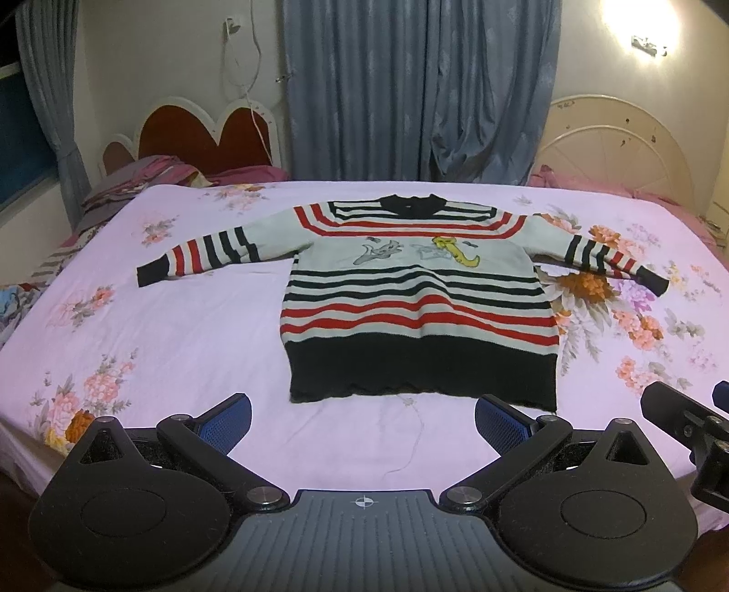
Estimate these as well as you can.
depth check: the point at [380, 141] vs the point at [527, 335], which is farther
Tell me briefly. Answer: Farther: the point at [380, 141]
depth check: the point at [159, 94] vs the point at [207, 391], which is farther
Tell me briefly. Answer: Farther: the point at [159, 94]
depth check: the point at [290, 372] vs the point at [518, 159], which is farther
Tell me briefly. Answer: Farther: the point at [518, 159]
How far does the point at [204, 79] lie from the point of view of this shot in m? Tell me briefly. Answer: About 1.51 m from the camera.
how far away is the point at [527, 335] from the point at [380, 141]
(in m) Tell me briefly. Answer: It's about 1.62 m.
